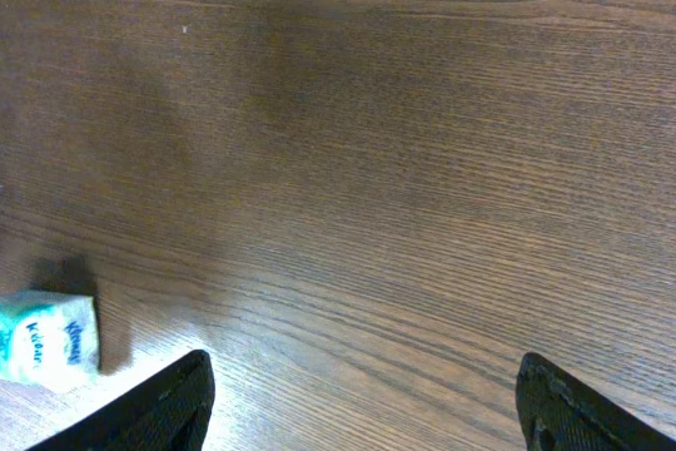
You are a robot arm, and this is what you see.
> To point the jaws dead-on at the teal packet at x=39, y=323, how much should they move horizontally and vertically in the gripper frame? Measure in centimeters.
left: 18.1 cm, down: 7.3 cm
